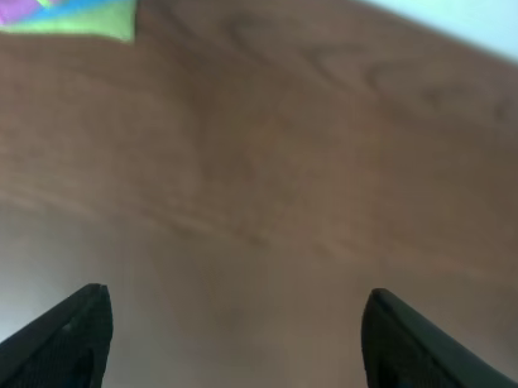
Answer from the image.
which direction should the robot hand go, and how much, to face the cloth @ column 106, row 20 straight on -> Left by 0.135 m and up by 0.015 m
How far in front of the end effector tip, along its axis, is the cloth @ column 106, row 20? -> 0.379 m
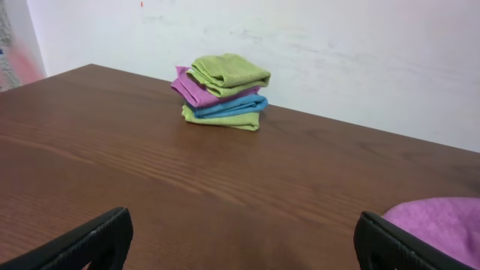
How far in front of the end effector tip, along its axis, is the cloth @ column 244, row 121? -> 0.379 m
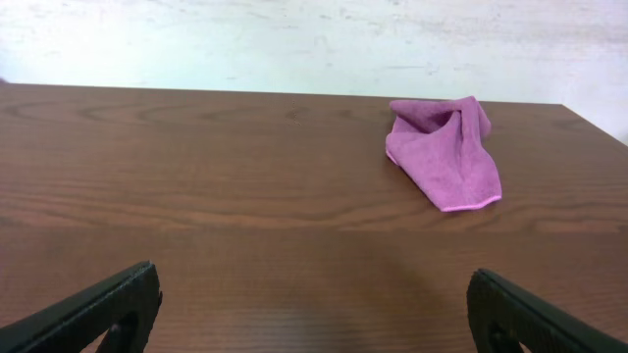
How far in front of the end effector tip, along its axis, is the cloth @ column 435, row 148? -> 0.300 m
